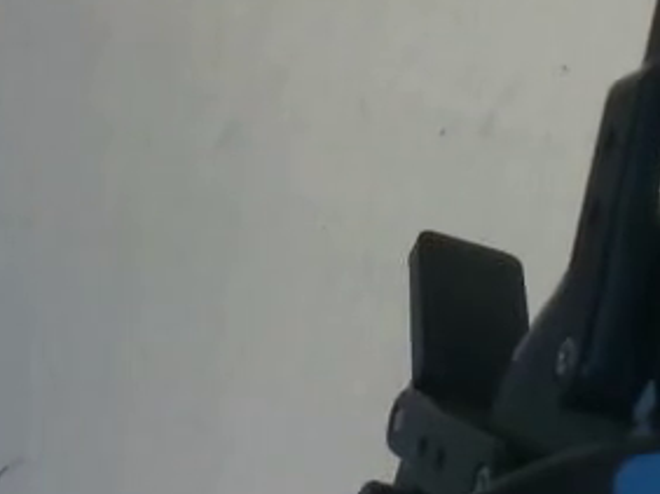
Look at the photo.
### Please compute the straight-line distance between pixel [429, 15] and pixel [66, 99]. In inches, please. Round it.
My estimate is 6 in.

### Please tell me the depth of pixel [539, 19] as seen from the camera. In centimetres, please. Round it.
Roughly 54 cm from the viewpoint.

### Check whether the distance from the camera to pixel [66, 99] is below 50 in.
Yes.

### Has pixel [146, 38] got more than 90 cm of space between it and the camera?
No.

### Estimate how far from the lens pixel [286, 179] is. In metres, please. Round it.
Looks like 0.56 m.

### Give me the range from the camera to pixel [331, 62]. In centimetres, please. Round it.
Around 54 cm.

